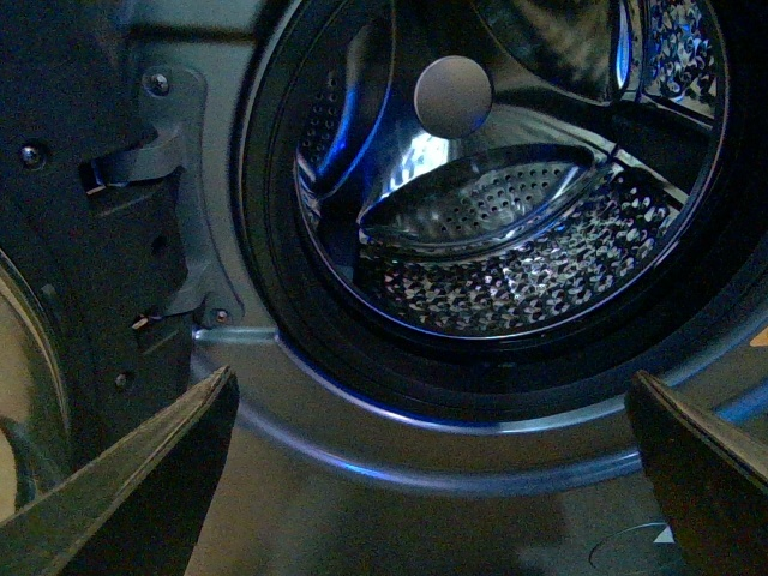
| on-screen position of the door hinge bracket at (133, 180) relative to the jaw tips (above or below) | Above. |
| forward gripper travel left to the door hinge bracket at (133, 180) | 155 mm. |
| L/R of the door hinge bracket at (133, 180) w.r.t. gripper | Left. |
